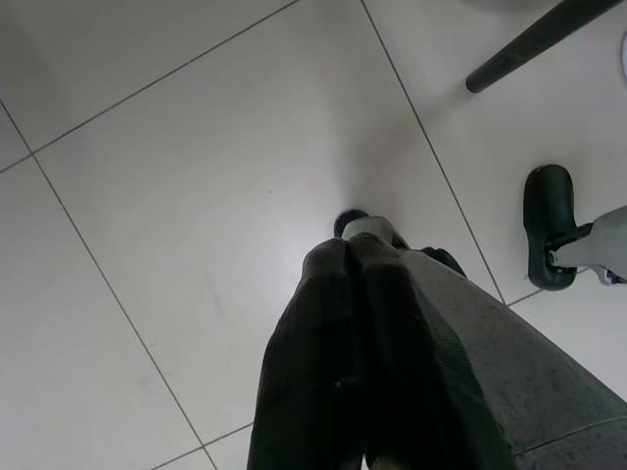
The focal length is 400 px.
Query: Tell me the distance from the camera to point (351, 194). I need it in centimeters.
Result: 64.0 cm
Query: Estimate the distance between the camera and point (330, 88). I need it in centimeters.
Result: 62.2 cm
Query: Can you tell how far point (548, 136) is from the camera (centimeters)?
Result: 61.9 cm
Query: How much distance separates the camera from point (406, 181) (centimeters)?
Result: 63.5 cm
